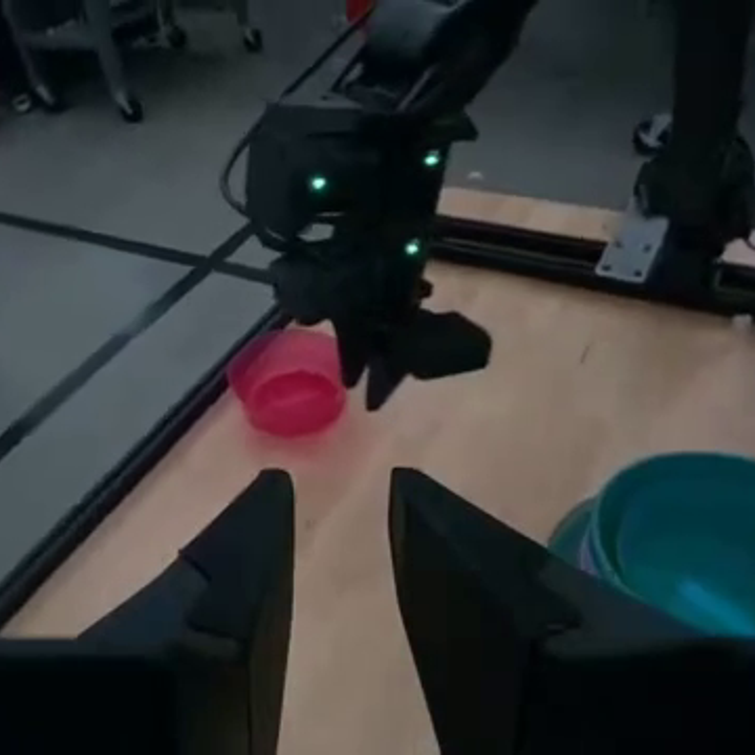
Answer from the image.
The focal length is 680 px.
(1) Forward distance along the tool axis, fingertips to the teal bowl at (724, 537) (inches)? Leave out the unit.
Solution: 9.5
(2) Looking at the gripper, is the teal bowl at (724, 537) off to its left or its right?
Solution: right
